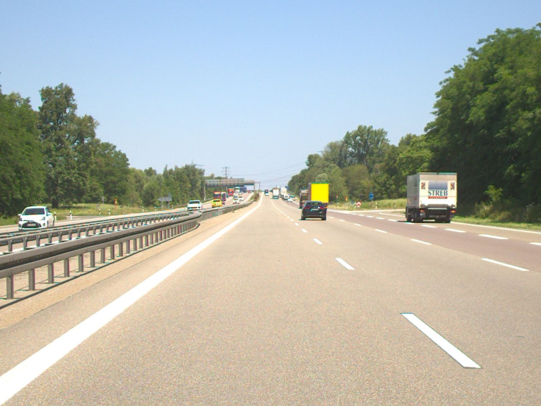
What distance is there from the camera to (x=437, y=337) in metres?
15.5

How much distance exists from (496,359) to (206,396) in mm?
3762

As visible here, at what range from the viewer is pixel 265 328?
16.4m

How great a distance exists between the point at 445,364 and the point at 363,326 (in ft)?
12.5

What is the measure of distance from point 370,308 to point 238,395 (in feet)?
28.5

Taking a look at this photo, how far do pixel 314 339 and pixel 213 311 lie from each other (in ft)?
12.9

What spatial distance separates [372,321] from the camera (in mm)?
17485

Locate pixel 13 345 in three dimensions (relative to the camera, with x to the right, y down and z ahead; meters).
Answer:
(-2.66, 1.47, 14.52)

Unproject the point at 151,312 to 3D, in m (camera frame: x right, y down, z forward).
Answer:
(-1.58, 1.45, 18.62)

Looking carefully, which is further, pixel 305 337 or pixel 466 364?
pixel 305 337

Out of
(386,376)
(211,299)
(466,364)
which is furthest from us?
(211,299)

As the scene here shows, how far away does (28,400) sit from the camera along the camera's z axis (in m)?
10.6

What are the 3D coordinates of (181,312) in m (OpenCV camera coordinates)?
(-1.18, 1.45, 18.63)

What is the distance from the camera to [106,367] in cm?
1267

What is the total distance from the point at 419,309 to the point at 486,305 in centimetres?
135

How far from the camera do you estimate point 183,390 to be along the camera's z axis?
1113 cm

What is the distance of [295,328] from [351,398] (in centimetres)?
567

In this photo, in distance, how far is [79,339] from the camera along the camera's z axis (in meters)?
15.0

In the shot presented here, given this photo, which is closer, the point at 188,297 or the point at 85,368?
the point at 85,368

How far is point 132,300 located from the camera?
807 inches

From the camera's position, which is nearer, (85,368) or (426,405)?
(426,405)

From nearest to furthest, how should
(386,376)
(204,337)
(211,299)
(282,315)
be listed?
(386,376), (204,337), (282,315), (211,299)

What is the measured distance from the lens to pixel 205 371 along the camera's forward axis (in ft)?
40.3
